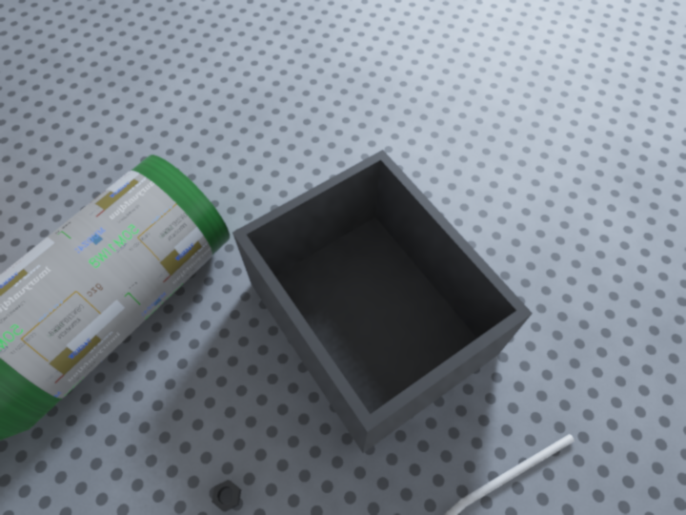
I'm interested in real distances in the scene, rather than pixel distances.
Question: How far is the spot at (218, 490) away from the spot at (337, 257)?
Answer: 149 mm.

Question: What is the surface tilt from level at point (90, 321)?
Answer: 57 degrees.

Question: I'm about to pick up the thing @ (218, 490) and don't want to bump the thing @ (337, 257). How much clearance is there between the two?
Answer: 62 mm.

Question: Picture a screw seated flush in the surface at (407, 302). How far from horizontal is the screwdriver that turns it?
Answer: 90 degrees.

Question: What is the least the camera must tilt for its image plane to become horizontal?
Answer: 28 degrees.

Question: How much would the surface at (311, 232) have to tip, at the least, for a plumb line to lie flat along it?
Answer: 0 degrees.

